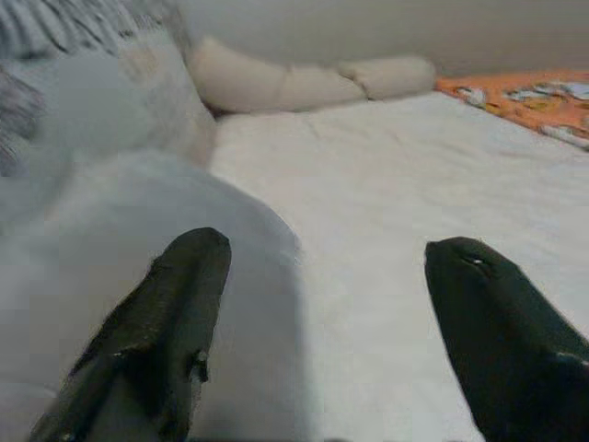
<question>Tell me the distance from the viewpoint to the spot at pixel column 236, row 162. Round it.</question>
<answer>Roughly 31 inches.</answer>
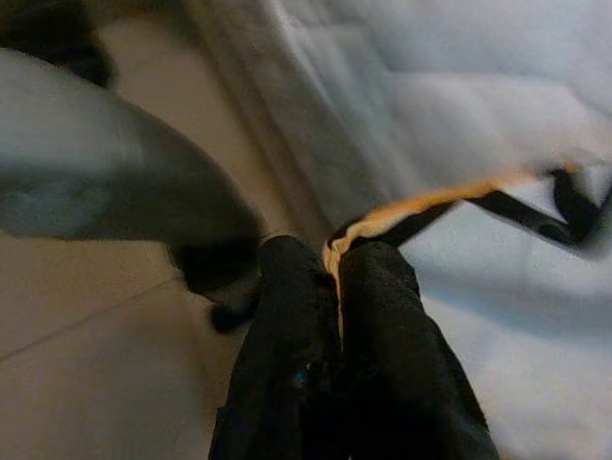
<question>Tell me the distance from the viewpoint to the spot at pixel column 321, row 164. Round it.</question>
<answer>Roughly 15 inches.</answer>
